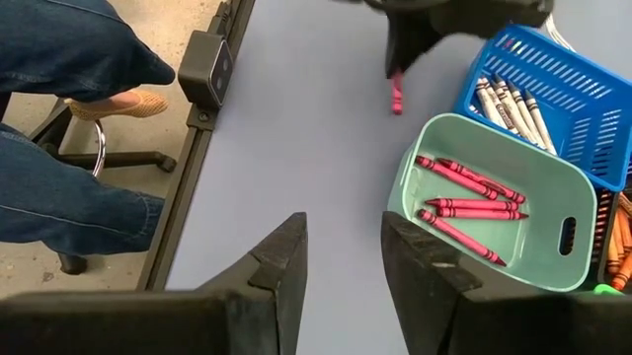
### How far past the fingertips, in the pointing direction, is the teal tray seen at 541,187?
175 millimeters

### My fingers vs the teal tray seen at 541,187: how far apart, left to right?
194 millimeters to the right

